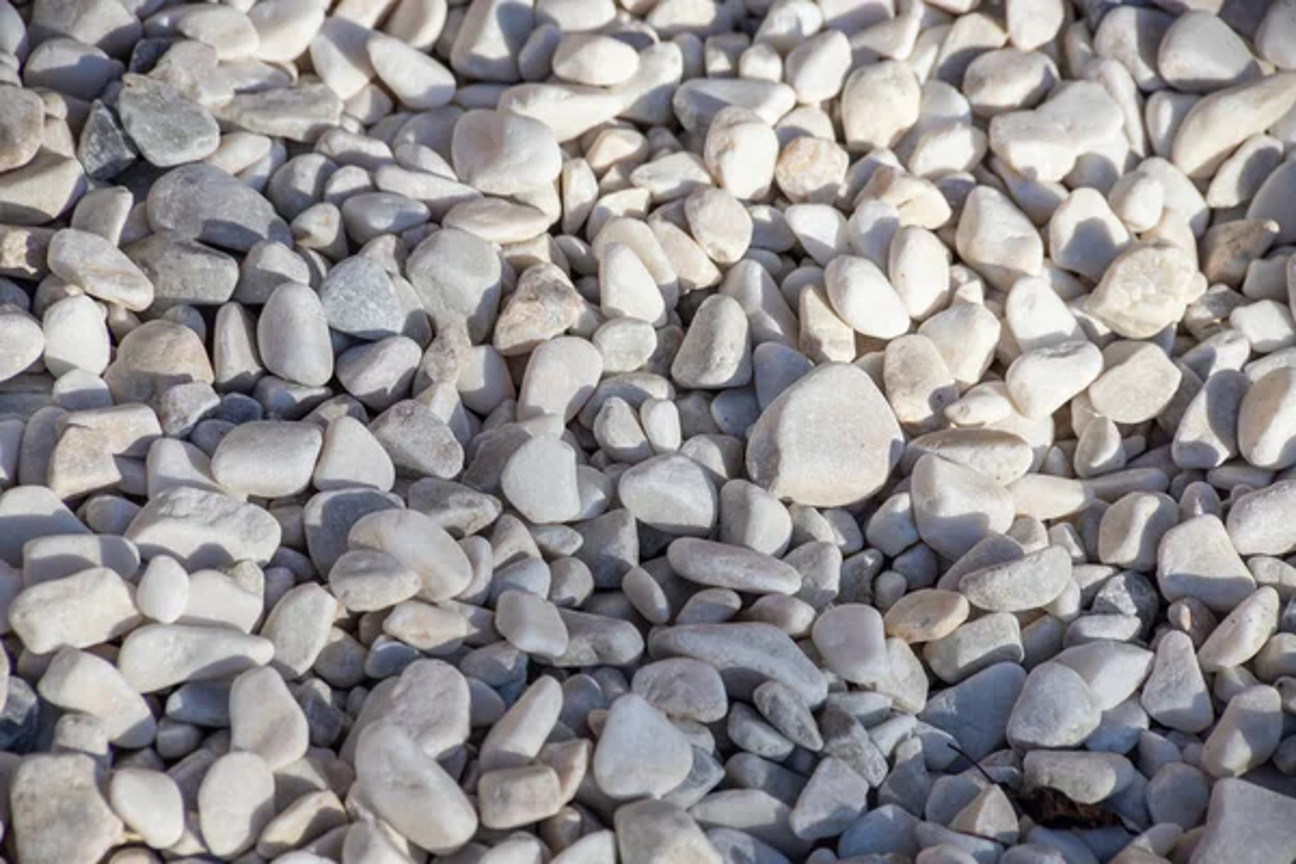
Prompt: In terms of depth, which comes first from the camera: the surface at (1292, 139) or the smooth rounded stone near (744, 657)?
Response: smooth rounded stone near (744, 657)

Prompt: Find the depth of the pebble near (832, 435). (in inches) Leave out the unit.
Response: 26.8

Prompt: Could you estimate how far the surface at (491, 376) is from the camera, in inches? Leave out the unit.
Response: 27.7

Prompt: So how far away from us is the surface at (595, 437) in this picture, in inches? Leave out the unit.
Response: 27.4

